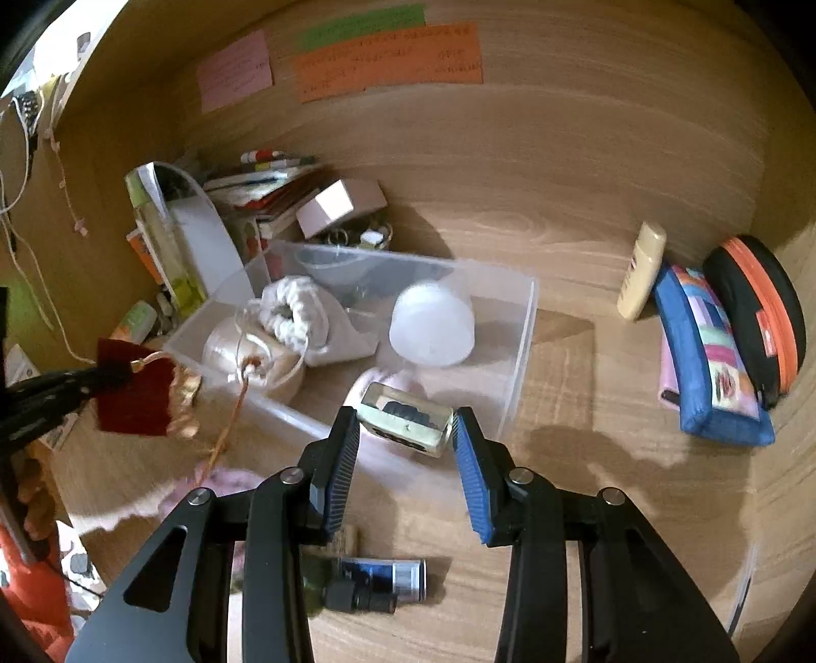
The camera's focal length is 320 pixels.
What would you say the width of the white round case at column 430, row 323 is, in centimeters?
6.2
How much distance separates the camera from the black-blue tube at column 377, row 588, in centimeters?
12.9
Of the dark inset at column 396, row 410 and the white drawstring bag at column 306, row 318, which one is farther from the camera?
white drawstring bag
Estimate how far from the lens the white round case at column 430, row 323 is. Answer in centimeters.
22.9
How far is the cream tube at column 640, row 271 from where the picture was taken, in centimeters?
22.7
